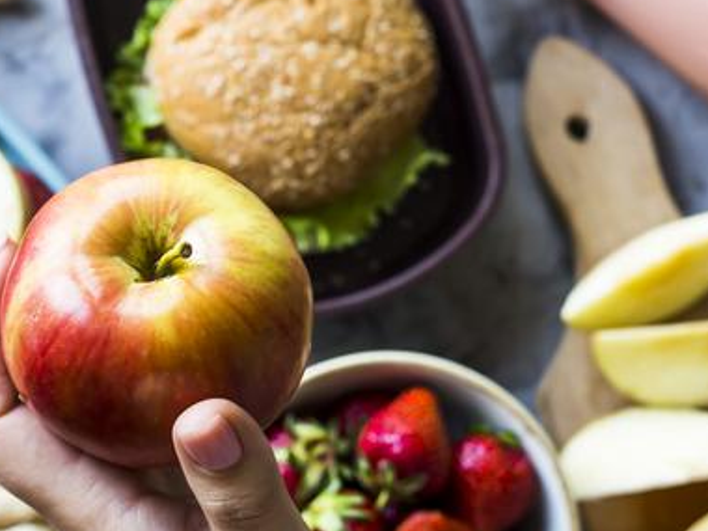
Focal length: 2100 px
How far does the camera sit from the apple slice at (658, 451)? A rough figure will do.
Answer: ~0.69m
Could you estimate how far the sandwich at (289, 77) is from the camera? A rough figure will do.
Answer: ~0.70m
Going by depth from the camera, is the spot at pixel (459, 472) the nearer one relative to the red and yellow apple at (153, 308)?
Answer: no
